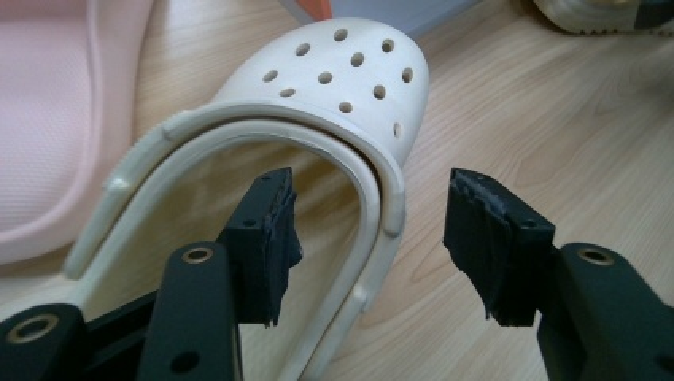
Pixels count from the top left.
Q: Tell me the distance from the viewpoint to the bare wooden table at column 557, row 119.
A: 10.9 inches
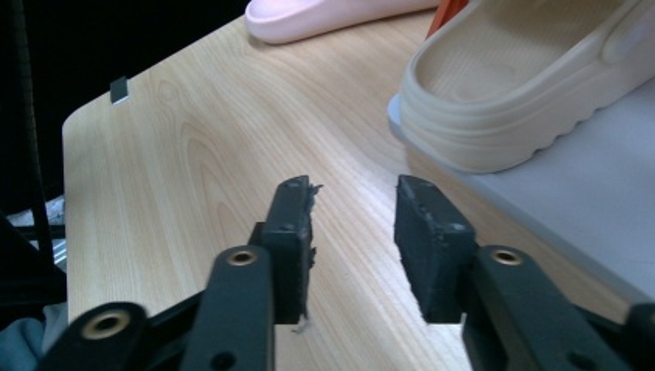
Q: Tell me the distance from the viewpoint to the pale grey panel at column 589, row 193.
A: 7.0 inches
